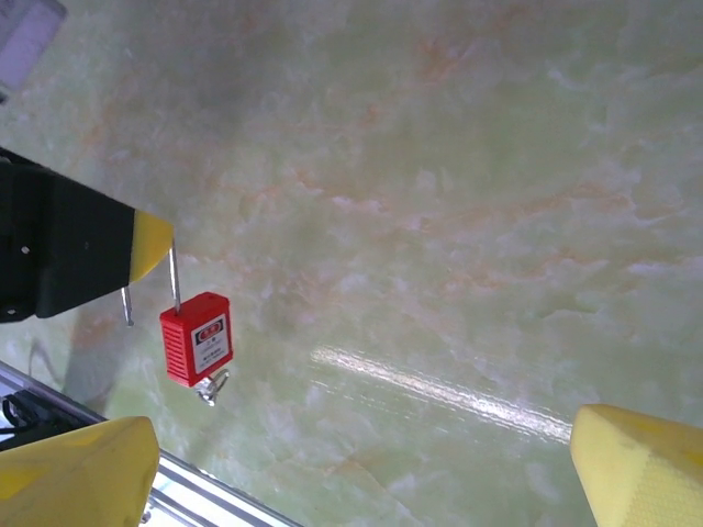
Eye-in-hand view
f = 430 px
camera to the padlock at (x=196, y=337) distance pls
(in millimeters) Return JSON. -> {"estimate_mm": 247}
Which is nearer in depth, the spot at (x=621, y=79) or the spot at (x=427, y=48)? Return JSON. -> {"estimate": "spot at (x=621, y=79)"}
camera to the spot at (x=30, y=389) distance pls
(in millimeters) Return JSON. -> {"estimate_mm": 508}
